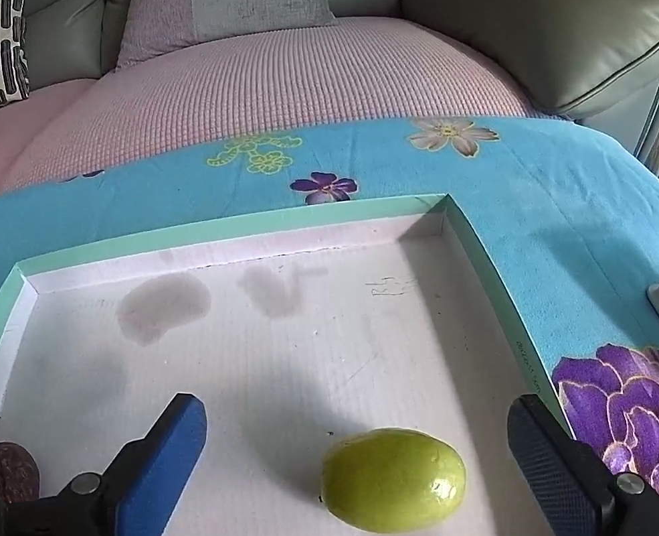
- Determine whether pixel (x=101, y=480) or pixel (x=605, y=445) is closer to the camera.
- Pixel (x=101, y=480).
- Find the tray and give the pixel.
- (x=236, y=235)
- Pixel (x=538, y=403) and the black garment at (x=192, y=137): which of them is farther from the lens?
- This image doesn't seem to have a black garment in it.
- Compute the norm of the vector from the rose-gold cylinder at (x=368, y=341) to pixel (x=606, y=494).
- I can't spot any rose-gold cylinder.
- Estimate the distance from the camera to pixel (x=239, y=103).
- 424 mm.
- how far is it the green fruit at (x=393, y=480) to pixel (x=221, y=274)
- 161 mm.
